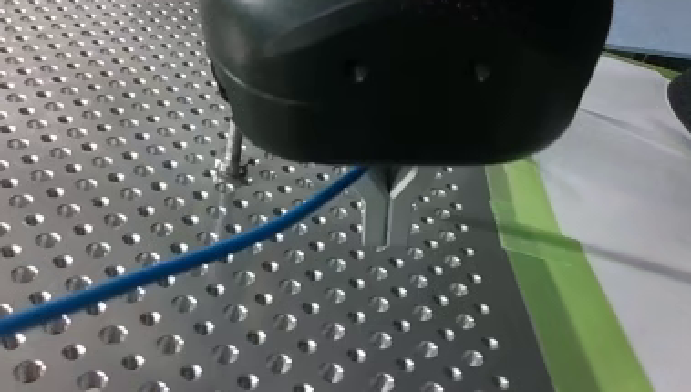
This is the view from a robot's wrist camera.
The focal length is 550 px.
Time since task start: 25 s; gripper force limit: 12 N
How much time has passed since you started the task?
25 seconds have passed since the task started.
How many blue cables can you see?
Just one
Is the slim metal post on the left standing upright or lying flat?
The post is standing upright.
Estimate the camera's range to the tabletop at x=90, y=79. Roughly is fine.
~0.34 m.
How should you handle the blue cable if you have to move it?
Grip it gently and move it slowly, without yanking or sharply bending it.
